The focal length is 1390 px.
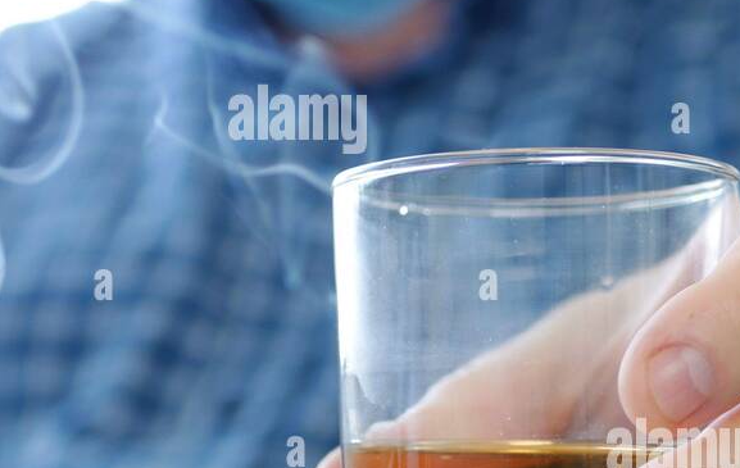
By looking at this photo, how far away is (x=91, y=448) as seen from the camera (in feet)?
2.76

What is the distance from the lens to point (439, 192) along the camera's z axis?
12.5 inches

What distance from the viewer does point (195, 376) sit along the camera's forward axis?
0.86 m

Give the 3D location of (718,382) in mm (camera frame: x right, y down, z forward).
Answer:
(75, 32, 306)

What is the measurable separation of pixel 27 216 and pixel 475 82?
1.03ft

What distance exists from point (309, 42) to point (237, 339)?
0.70 ft

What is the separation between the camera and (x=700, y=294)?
0.31 metres

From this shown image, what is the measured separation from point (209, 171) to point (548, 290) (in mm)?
628

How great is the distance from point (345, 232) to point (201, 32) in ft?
1.97

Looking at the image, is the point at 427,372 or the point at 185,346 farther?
the point at 185,346

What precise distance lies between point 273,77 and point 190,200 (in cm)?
10

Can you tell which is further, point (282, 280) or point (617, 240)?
point (282, 280)

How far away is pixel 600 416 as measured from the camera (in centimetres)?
30

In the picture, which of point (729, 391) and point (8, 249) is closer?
point (729, 391)

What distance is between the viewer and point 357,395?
331mm

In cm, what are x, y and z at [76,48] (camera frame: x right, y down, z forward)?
(-21, -13, 97)

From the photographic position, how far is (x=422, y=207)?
0.32 metres

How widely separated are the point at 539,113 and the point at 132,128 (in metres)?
0.28

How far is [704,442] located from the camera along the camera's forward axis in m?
0.31

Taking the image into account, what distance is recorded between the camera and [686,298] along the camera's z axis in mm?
306

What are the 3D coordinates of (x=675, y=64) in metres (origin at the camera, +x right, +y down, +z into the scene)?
(0.20, -0.11, 0.93)
